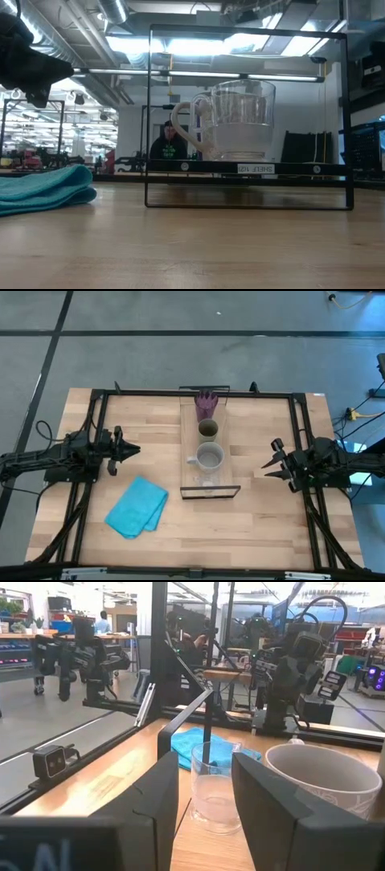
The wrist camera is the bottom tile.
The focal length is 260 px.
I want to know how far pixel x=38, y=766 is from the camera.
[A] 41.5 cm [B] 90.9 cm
[A]
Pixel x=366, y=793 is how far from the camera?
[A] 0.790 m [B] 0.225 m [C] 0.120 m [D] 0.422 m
[B]
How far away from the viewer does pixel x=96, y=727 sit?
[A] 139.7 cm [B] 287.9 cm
[B]
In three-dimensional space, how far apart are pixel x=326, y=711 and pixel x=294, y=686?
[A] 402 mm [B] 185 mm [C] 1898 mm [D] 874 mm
[C]
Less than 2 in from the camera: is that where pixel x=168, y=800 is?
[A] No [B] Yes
[A]
